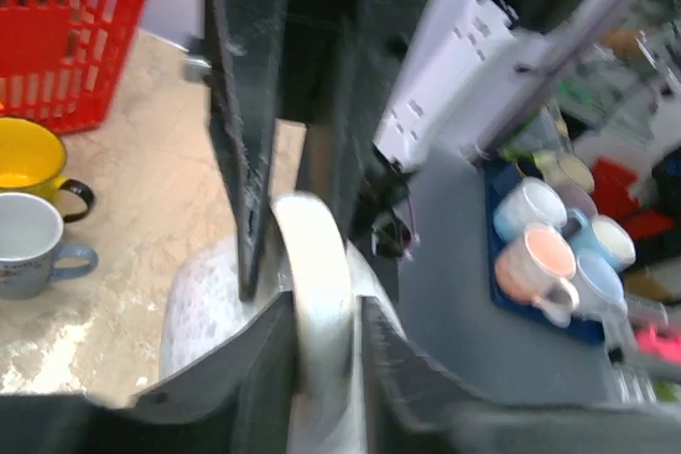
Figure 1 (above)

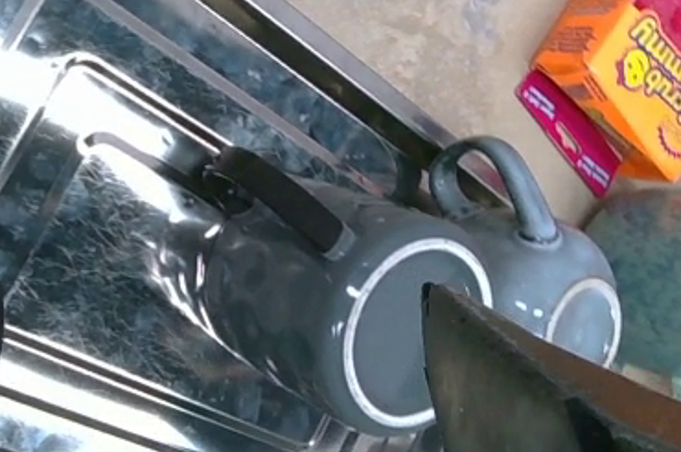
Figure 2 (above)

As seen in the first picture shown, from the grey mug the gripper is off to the right.
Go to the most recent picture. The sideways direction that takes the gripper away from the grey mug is left.
